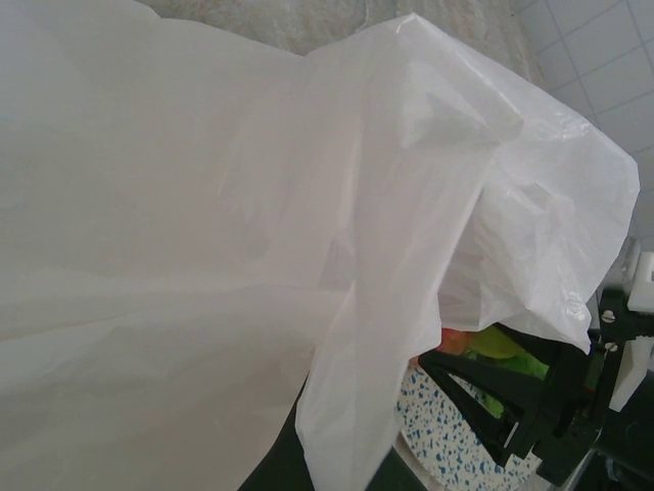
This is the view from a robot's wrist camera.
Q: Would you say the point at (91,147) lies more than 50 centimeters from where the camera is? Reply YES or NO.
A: NO.
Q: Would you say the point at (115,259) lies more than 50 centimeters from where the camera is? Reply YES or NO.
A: NO.
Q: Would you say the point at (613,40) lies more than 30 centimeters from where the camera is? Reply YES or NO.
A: YES.
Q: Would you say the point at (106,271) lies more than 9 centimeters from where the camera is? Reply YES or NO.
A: YES.
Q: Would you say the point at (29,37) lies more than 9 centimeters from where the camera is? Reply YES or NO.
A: YES.
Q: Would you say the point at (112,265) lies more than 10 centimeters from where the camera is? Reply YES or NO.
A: YES.
